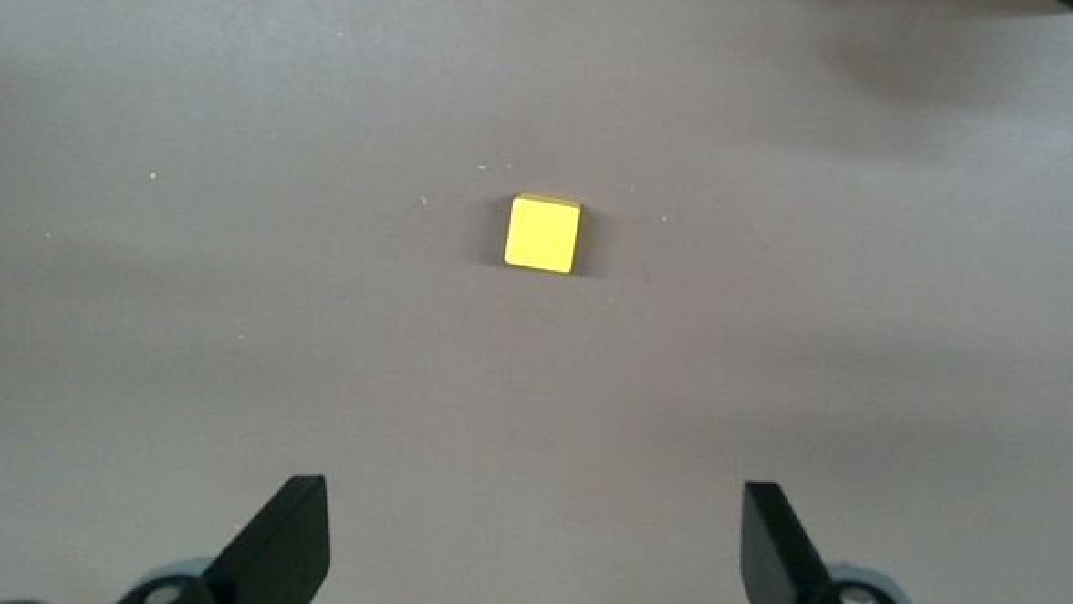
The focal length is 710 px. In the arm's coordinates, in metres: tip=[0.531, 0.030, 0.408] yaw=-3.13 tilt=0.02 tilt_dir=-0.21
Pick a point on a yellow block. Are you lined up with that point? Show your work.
Yellow block: at (544, 225)
Going straight down, the gripper lands at: (577, 258)
Error right in the picture ≈ -0.024 m
Error up in the picture ≈ 0.031 m
Picture right, in the arm's axes = (cos(yaw), sin(yaw)) = (cos(-3.13), sin(-3.13)) = (-1.000, -0.012)
Picture up, in the arm's axes = (-sin(yaw), cos(yaw)) = (0.012, -1.000)
Move = error right * picture right + error up * picture up = -0.024 * (-1.000, -0.012) + 0.031 * (0.012, -1.000) = (0.024, -0.031) m
New position = tip + move = (0.531, 0.030) + (0.024, -0.031) = (0.555, -0.001) m
Distance to move = sqrt(0.024^2 + (-0.031)^2) = 0.039 m
Lined up (within 0.02 m)? 0.039 >= 0.02, so no
